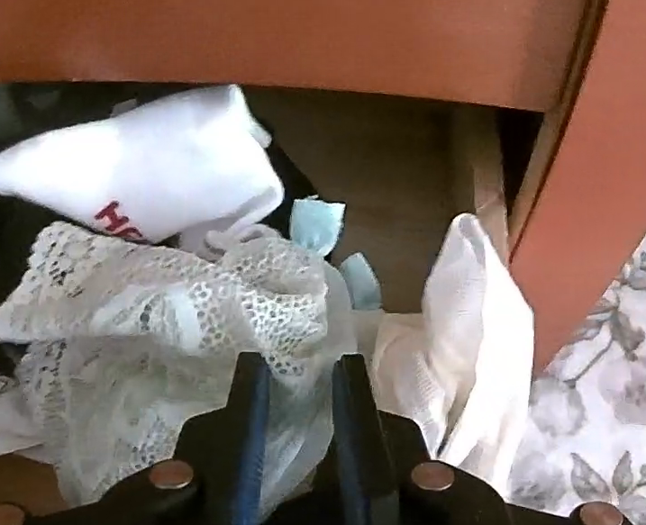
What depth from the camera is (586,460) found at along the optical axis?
0.341 m

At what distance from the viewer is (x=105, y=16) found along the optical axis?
0.137 meters

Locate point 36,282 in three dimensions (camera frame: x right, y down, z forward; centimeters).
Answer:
(-8.2, 0.7, 14.4)

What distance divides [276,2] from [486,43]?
2.16 inches

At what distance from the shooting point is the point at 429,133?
277mm

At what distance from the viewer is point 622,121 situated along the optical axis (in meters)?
0.132

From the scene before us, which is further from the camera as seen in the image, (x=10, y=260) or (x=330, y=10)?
(x=10, y=260)

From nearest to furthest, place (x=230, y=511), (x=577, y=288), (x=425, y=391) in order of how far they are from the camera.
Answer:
(x=230, y=511)
(x=425, y=391)
(x=577, y=288)

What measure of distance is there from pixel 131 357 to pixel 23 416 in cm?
7.8

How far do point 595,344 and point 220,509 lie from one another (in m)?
0.384

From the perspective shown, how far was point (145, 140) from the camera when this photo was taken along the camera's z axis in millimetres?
168

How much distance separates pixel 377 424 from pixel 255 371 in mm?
29

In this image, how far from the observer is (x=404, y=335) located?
13.4 cm

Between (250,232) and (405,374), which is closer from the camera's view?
(405,374)

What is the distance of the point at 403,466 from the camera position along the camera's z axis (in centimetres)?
8.7

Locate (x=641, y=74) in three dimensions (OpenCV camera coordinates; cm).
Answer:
(8.2, -4.6, 11.8)

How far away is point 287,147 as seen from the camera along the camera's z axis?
278mm

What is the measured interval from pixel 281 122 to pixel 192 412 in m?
0.198

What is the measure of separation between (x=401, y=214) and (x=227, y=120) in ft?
0.360

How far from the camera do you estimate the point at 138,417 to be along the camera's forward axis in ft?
0.401

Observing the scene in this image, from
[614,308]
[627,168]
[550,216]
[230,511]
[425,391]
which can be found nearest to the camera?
[230,511]

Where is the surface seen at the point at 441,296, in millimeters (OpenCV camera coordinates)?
(26, 8, 122)

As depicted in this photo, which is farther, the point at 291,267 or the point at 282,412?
the point at 291,267
